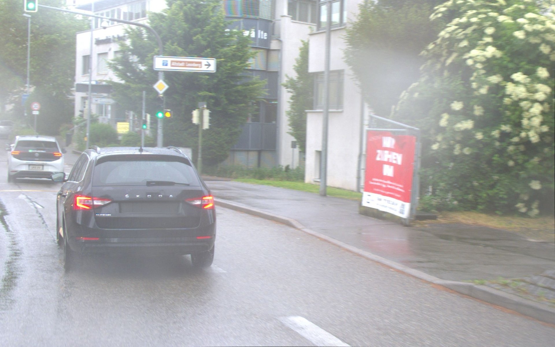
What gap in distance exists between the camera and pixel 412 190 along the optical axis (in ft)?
59.4

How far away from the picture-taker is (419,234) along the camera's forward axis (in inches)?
696

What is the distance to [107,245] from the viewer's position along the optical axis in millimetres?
10461

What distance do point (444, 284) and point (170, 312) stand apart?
3008 millimetres

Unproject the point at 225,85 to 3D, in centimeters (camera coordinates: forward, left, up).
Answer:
(5498, 278, 466)

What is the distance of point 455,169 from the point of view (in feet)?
69.1

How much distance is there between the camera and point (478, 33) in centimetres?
2134

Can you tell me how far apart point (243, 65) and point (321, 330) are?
47.1 meters

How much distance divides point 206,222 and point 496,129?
11634 millimetres

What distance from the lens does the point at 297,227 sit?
18592 mm

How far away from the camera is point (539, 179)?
2073 cm

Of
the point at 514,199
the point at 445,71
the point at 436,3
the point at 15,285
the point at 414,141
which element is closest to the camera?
the point at 15,285

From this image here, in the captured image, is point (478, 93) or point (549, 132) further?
point (478, 93)

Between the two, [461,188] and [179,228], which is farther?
[461,188]

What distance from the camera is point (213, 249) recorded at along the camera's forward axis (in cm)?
1075

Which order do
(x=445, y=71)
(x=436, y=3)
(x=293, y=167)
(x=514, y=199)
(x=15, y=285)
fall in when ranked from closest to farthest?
(x=15, y=285), (x=514, y=199), (x=445, y=71), (x=436, y=3), (x=293, y=167)

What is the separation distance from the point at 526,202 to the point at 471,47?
3533 millimetres

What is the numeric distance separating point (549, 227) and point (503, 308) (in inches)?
415

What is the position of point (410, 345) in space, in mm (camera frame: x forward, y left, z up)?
(7737, -1055, -1363)

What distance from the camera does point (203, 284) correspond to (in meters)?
10.8

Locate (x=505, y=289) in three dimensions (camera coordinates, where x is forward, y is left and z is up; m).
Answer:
(9.93, -2.31, -1.19)

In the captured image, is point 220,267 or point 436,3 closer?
point 220,267

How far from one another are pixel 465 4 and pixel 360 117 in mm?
12893
